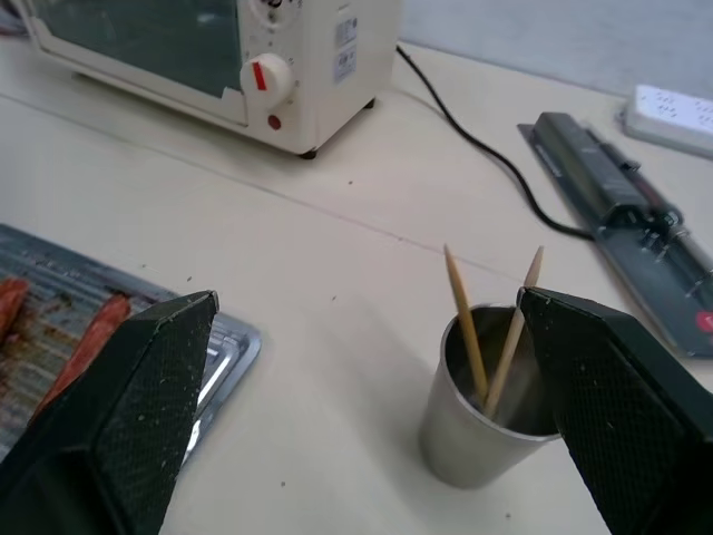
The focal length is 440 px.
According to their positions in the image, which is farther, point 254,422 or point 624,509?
point 254,422

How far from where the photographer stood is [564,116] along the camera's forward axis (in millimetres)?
467

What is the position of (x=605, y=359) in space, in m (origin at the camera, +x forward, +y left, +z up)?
(0.072, -0.042, -0.015)

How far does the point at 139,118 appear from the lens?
45.3 centimetres

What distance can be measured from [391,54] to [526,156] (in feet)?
0.586

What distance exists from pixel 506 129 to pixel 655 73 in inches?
8.89

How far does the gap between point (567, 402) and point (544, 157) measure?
1.410 ft

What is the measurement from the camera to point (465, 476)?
0.707 ft

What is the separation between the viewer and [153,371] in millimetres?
70

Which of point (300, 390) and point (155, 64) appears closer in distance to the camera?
point (300, 390)

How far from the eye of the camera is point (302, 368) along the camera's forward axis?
0.875 feet

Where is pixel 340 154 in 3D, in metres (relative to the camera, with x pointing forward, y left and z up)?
(0.436, 0.009, 0.113)

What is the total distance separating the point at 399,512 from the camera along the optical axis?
8.53 inches

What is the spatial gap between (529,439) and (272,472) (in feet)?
0.421

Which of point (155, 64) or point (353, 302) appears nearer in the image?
point (353, 302)

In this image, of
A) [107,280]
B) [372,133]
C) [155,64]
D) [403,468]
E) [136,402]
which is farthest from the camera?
[372,133]

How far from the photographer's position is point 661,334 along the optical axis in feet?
1.003

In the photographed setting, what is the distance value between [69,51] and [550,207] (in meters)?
0.484

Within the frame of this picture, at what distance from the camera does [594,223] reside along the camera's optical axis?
1.237ft

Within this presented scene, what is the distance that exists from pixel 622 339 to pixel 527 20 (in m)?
0.615

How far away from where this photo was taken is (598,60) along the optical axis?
55.8 centimetres

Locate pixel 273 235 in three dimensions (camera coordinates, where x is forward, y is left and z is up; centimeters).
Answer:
(35.2, 6.1, 2.6)

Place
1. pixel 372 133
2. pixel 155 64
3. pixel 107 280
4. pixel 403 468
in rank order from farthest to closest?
pixel 372 133 > pixel 155 64 > pixel 107 280 > pixel 403 468
